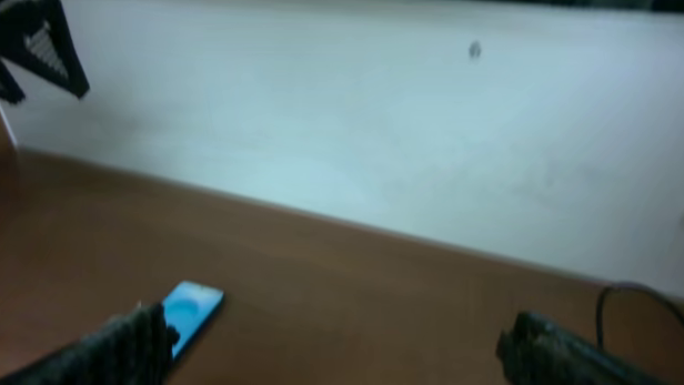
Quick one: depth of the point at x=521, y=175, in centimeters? About 57.3 cm
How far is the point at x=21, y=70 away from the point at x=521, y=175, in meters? About 1.062 m
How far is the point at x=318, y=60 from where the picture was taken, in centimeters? About 59.0 cm
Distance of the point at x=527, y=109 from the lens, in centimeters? About 52.7 cm
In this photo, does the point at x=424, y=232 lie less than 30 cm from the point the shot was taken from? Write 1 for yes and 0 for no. 0
